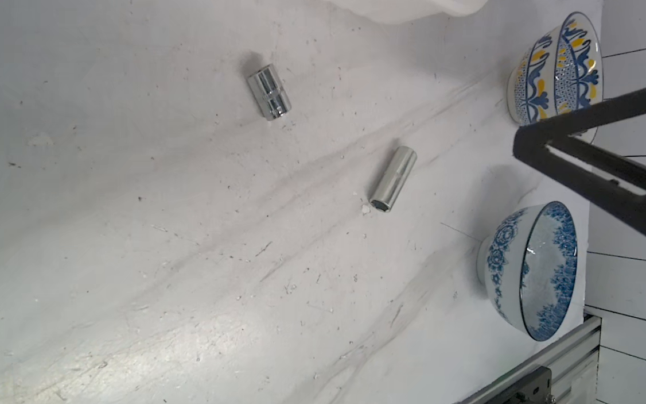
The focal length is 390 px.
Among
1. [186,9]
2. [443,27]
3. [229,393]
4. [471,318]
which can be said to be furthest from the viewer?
[471,318]

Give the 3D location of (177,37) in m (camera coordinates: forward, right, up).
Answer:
(0.190, -0.075, 0.079)

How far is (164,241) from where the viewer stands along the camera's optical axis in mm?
194

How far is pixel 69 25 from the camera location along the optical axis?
157mm

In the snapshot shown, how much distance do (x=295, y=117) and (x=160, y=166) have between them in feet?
0.303

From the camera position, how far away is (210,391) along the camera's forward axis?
0.220m

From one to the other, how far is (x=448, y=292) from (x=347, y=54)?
0.234 metres

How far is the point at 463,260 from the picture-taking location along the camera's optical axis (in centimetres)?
40.1

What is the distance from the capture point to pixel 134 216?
18.2 cm

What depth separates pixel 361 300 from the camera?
304 millimetres

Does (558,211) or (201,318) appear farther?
(558,211)

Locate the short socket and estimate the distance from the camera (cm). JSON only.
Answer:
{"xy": [269, 93], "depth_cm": 22.5}

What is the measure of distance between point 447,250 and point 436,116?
4.61 inches

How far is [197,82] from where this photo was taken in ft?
0.655

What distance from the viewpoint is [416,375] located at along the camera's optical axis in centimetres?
36.3

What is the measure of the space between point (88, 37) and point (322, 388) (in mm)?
253

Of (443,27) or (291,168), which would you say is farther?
(443,27)

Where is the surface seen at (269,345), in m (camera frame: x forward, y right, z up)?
(0.247, -0.035, -0.087)
